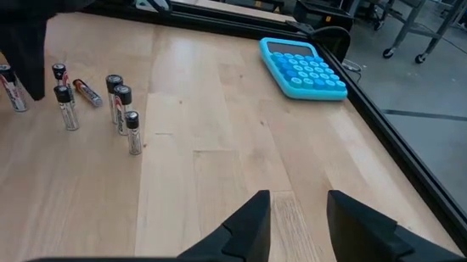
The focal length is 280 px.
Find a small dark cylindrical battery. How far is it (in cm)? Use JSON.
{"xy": [61, 89], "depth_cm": 23.0}
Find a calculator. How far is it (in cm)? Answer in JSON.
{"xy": [308, 80], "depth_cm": 39.9}
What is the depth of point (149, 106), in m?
0.310
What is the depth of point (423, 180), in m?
0.318
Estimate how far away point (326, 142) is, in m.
0.348
